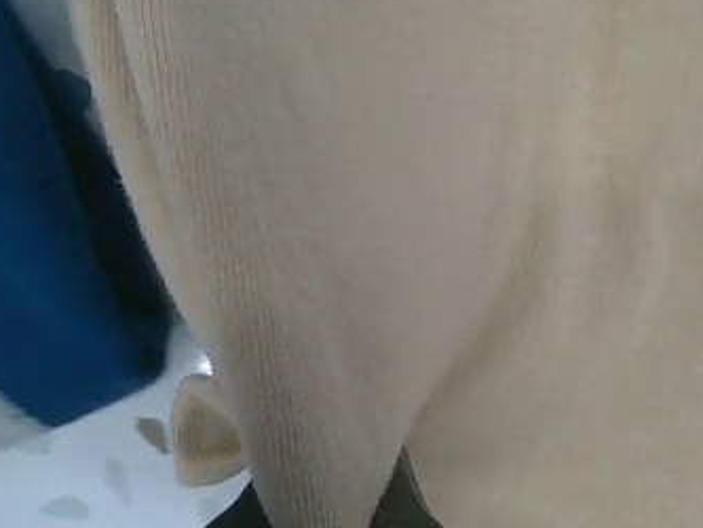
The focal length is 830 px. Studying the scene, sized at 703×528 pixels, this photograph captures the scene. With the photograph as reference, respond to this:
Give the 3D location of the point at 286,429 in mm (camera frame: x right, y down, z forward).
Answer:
(-8, 21, 105)

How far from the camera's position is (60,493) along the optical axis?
239 mm

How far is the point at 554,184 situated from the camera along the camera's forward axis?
0.180 meters

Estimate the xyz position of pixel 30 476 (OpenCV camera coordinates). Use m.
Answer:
(-0.093, 0.062, 0.239)

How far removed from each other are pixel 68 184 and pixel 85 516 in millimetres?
107

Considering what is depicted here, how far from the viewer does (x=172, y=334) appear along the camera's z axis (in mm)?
210

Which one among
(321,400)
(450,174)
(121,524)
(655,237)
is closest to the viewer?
(321,400)

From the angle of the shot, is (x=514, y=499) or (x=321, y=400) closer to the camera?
(x=321, y=400)

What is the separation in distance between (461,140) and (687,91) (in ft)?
0.182

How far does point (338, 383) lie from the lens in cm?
11.9

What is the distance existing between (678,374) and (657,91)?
0.067 meters

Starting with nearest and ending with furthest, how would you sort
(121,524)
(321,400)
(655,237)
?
(321,400), (655,237), (121,524)

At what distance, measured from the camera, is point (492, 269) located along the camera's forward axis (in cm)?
17.6

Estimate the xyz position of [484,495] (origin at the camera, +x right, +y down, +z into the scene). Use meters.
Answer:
(0.031, 0.055, 0.190)

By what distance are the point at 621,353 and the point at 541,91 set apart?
6.5cm

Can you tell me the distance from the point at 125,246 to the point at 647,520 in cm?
14.5

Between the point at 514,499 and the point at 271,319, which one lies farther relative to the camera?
the point at 514,499

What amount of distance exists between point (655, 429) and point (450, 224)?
79 millimetres

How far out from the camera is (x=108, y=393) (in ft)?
0.624

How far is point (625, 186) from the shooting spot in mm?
185

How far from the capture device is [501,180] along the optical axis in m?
0.173

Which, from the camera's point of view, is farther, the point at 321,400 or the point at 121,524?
the point at 121,524

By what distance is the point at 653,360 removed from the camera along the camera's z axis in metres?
0.193
